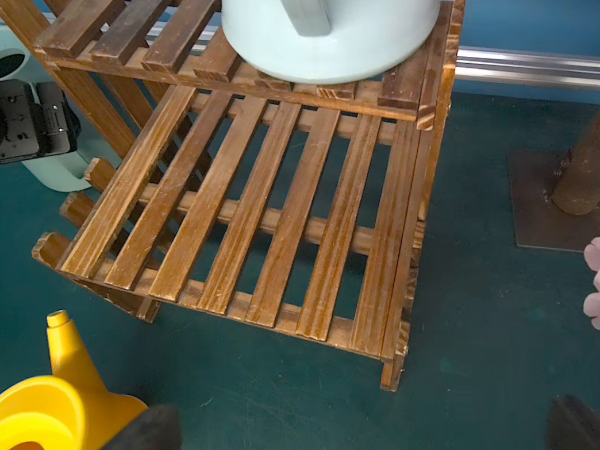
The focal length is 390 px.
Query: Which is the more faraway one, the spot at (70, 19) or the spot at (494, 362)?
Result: the spot at (494, 362)
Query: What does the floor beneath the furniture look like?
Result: It is a smooth, dark green floor with some light scuffs.
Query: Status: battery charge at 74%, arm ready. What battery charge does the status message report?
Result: 74%
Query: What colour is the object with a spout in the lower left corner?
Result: It is bright yellow.
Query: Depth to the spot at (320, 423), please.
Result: approx. 39.9 cm
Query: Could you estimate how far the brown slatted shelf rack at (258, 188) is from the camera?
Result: approx. 36.6 cm
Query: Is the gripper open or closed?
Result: Open
